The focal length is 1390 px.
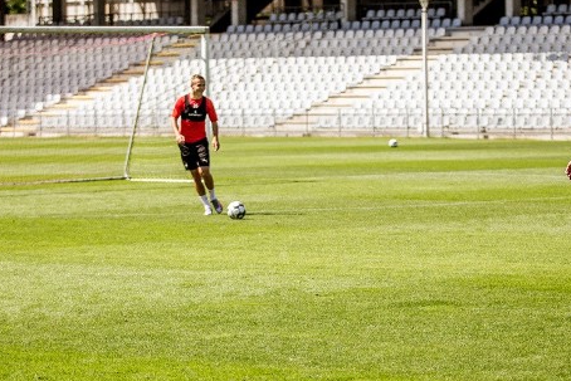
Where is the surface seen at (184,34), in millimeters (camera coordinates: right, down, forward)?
(-2174, -3349, 30175)

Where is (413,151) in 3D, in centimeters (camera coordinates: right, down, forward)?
(340, -104, 3715)

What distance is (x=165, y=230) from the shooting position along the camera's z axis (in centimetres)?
1772

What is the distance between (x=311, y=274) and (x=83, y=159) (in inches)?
857

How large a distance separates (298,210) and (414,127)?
91.9ft

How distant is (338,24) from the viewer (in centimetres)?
5814

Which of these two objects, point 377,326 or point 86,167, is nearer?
point 377,326

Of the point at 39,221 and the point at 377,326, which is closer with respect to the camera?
the point at 377,326

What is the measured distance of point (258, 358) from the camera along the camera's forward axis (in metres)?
9.06

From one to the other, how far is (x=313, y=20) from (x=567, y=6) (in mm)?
11303

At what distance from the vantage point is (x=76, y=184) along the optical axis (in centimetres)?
2763

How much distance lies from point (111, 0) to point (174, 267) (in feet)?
173

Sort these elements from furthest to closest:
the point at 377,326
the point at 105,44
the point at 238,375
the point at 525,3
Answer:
the point at 525,3, the point at 105,44, the point at 377,326, the point at 238,375

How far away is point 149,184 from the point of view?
2747 centimetres

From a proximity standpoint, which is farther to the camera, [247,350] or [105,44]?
[105,44]

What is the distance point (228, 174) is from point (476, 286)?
17.3 metres

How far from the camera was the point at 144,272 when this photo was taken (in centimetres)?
1359

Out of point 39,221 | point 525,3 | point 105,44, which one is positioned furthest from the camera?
point 525,3

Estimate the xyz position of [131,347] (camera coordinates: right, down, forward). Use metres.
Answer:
(-1.06, 1.08, 9.58)

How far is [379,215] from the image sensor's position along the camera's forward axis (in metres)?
19.1

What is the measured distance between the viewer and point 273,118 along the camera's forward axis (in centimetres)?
5131

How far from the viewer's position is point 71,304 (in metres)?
11.5

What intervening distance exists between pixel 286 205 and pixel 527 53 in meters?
30.8
